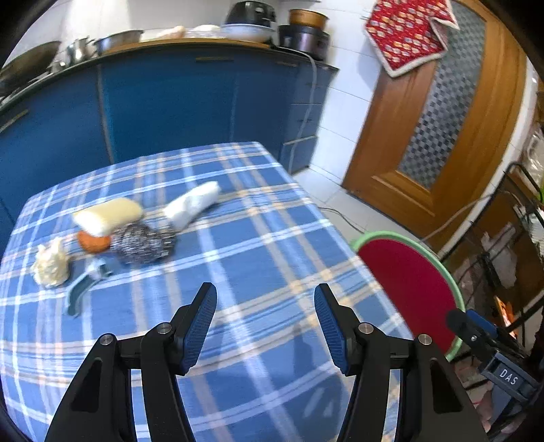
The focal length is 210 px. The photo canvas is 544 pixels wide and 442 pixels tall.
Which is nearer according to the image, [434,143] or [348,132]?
[434,143]

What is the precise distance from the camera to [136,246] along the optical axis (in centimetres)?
17.1

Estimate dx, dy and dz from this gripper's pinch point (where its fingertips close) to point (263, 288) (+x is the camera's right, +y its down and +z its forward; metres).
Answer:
(-0.003, 0.020, 0.067)

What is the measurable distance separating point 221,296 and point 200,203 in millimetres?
112

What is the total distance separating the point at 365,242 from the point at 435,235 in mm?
1221

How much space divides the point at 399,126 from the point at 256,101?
798 millimetres

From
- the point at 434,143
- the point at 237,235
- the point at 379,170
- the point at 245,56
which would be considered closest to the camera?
the point at 237,235

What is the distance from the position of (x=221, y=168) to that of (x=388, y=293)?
424 mm

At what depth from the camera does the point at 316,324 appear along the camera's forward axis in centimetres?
17.7

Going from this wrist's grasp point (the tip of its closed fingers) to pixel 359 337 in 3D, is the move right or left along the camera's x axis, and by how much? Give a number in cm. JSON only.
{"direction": "right", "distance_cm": 3.7}

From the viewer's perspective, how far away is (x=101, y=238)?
0.183m

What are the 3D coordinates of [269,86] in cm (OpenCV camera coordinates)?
(1.0, -62.8, 74.2)

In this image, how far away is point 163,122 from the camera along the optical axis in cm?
52.0

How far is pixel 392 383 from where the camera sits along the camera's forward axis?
134 mm

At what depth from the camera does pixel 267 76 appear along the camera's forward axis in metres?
0.692

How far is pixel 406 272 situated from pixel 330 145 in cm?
119.4

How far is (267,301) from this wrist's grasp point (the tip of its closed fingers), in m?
0.065

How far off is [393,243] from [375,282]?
15.0cm

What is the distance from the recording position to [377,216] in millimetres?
1243

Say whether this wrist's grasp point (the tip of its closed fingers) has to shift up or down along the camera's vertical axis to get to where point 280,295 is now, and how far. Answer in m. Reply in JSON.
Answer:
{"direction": "down", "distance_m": 0.025}

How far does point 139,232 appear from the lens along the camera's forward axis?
0.583ft

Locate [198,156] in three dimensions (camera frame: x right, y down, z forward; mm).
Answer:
(-127, -142, 359)

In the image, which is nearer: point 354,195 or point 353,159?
point 353,159

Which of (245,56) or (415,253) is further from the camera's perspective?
(245,56)

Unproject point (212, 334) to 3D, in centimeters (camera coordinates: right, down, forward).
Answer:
(-4.6, 8.7, 16.0)

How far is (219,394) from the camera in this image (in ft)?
0.408

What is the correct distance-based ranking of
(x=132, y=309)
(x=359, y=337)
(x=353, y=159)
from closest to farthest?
(x=359, y=337), (x=132, y=309), (x=353, y=159)
